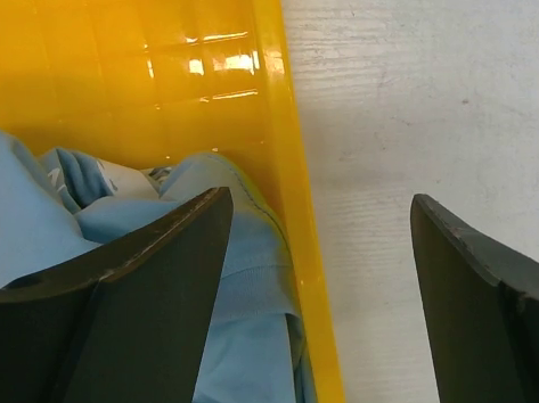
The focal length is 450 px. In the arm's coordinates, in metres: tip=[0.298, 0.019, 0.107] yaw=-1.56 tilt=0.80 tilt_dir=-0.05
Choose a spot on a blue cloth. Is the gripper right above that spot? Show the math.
Blue cloth: pixel (243, 372)
Going straight down, the gripper lands at: (315, 167)
Gap right in the image ≈ -0.030 m
Gap up in the image ≈ -0.079 m
Image right, in the arm's axes = (cos(yaw), sin(yaw)) = (cos(-1.56), sin(-1.56)) = (0.011, -1.000)
Image up, in the arm's axes = (-sin(yaw), cos(yaw)) = (1.000, 0.011)
Move = gap right × image right + gap up × image up = -0.030 × (0.011, -1.000) + (-0.079) × (1.000, 0.011) = (-0.079, 0.029) m
Goal = tip + move = (0.298, 0.019) + (-0.079, 0.029) = (0.219, 0.048) m
Distance to move = √((-0.079)² + 0.029²) = 0.084 m
Lined up (within 0.02 m)? 0.084 ≥ 0.02, so no
